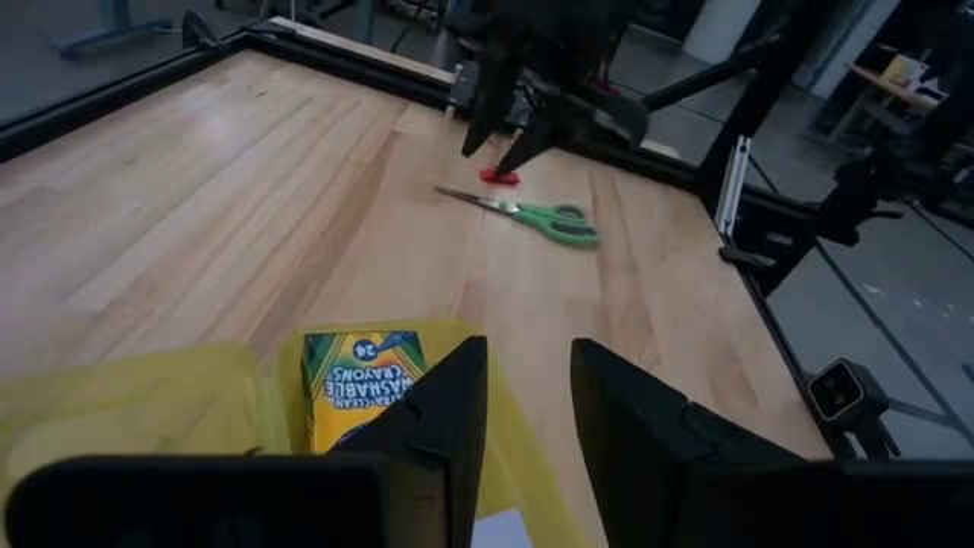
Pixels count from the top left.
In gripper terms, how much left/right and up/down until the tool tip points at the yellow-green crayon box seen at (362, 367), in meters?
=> 0.087 metres to the left and 0.095 metres down
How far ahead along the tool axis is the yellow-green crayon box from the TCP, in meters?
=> 0.163 metres
